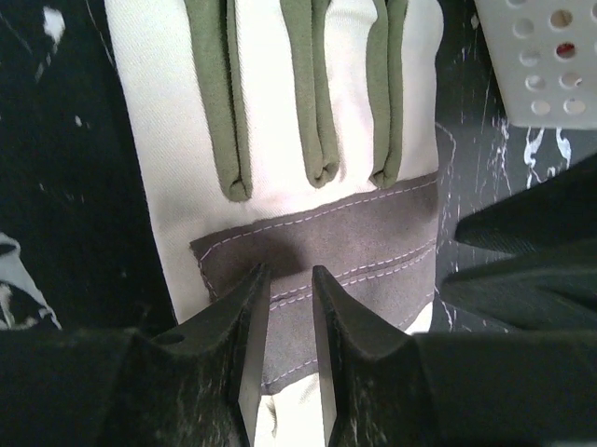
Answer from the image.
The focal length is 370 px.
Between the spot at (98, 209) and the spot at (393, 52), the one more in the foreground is the spot at (98, 209).
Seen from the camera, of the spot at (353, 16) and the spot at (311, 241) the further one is the spot at (311, 241).
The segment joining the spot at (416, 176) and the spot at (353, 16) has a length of 0.076 m.
